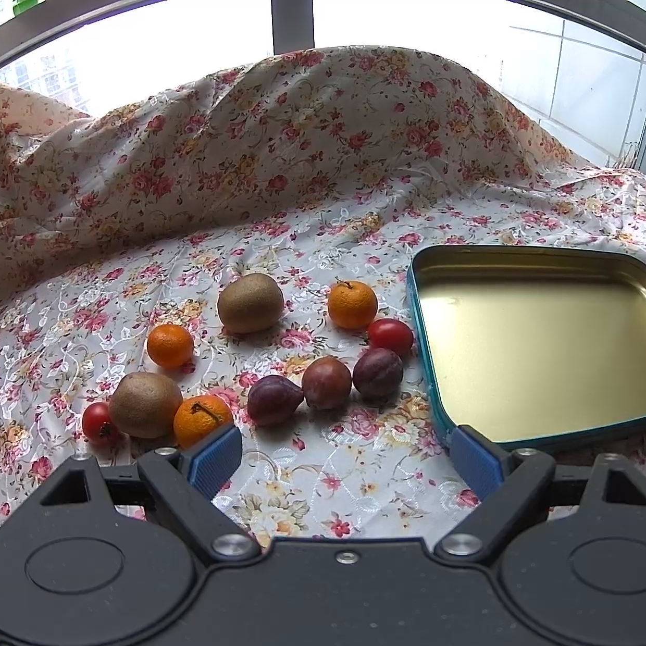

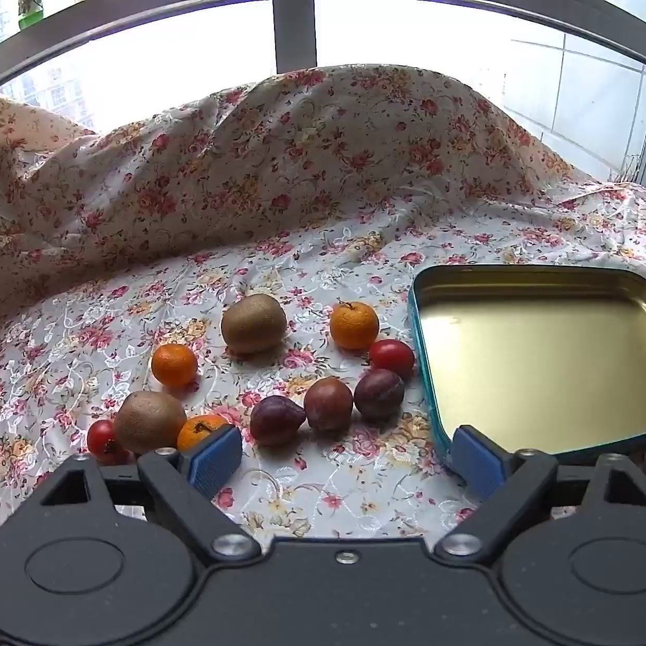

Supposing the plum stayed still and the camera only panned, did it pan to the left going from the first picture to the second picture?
yes
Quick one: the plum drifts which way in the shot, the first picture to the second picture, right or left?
right
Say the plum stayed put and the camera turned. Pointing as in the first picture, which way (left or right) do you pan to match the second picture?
left
